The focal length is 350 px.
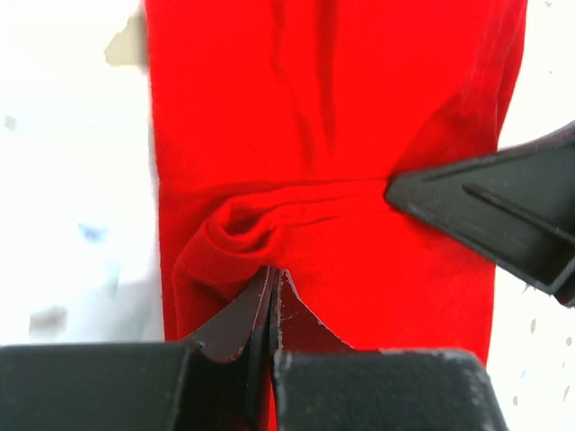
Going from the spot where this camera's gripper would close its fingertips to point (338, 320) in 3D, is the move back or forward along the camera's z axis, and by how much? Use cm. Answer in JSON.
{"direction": "forward", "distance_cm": 2.3}

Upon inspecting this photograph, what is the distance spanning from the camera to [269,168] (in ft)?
0.461

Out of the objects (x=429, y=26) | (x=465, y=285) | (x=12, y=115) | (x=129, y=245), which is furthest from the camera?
(x=465, y=285)

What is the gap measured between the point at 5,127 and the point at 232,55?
0.075 meters

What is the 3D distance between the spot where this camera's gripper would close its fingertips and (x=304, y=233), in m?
0.022

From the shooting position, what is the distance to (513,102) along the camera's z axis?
0.239m

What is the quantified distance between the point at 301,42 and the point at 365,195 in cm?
7.2

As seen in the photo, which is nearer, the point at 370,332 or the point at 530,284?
the point at 530,284

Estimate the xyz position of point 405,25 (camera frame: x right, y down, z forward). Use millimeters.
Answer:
(53, -91, 163)

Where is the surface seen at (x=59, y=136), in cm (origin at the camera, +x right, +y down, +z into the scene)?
(-7.2, -2.5, 10.7)

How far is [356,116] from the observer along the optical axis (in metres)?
0.157

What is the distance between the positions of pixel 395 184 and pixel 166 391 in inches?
5.94

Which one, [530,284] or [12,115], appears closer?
[12,115]

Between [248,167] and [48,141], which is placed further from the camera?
[248,167]

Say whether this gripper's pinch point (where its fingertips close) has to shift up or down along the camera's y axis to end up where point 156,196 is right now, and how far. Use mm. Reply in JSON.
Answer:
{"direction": "up", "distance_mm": 32}

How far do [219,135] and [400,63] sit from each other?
95mm

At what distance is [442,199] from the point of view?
0.518 feet

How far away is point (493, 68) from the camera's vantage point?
202 mm

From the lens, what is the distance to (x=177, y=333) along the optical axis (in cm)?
13.1

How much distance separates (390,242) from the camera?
0.584 ft

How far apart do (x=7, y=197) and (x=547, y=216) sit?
19.3 centimetres

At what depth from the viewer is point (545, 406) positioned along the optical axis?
35.3cm

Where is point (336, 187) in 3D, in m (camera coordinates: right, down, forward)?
(0.019, -0.014, 0.158)

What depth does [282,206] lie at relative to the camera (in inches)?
5.70

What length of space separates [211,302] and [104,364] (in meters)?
0.103

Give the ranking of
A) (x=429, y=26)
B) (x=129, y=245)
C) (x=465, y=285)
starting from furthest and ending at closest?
(x=465, y=285), (x=429, y=26), (x=129, y=245)

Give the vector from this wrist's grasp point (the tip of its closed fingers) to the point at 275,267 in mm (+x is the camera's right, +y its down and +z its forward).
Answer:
(1, -4, -1)
